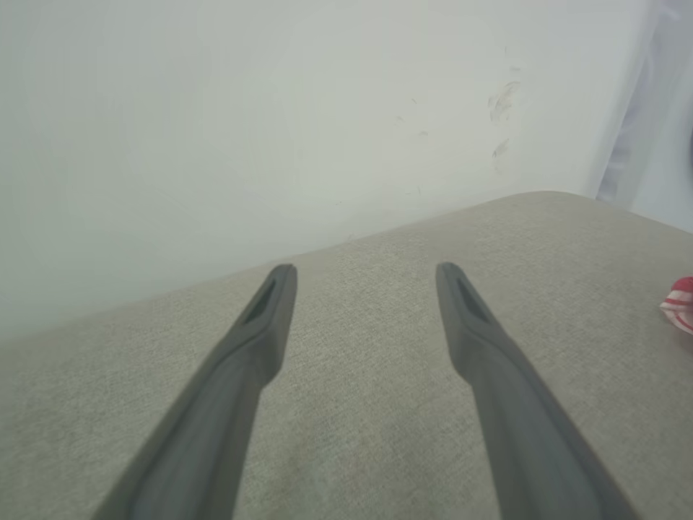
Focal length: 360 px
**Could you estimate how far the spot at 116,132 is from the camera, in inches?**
Around 14.7 in.

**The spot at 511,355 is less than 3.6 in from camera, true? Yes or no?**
yes

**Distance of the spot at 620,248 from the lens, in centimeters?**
Maybe 35.5 cm.

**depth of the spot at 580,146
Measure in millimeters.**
Approximately 782 mm.

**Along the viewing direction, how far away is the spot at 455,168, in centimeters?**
The camera is 63.0 cm from the spot at 455,168.

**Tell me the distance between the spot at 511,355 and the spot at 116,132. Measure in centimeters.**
Approximately 43.1 cm.

